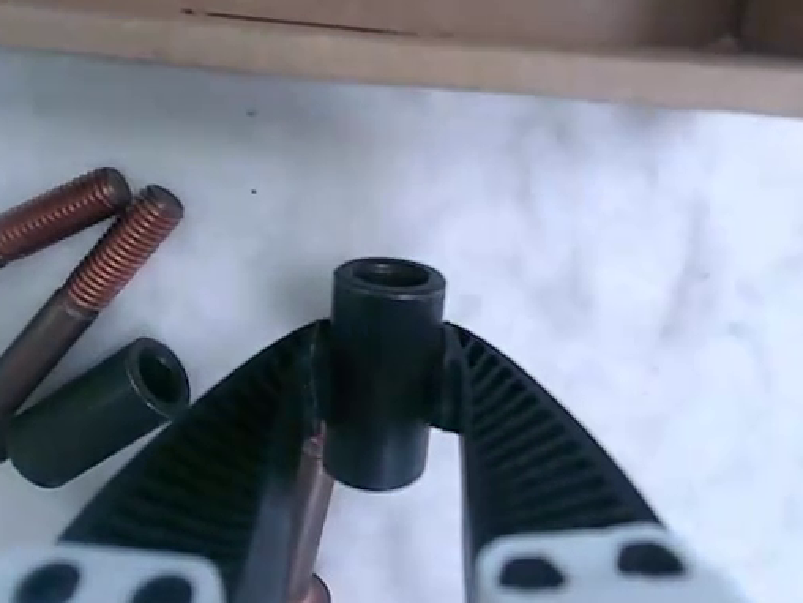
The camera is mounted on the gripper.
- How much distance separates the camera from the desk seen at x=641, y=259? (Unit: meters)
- 0.137 meters
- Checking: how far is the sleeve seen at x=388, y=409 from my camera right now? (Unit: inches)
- 4.7 inches
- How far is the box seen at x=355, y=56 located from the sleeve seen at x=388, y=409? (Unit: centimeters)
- 5.9 centimeters
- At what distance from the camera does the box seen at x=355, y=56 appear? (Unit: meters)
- 0.090 meters
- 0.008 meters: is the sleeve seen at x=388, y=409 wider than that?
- yes
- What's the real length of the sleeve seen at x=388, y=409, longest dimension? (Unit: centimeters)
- 4.0 centimeters
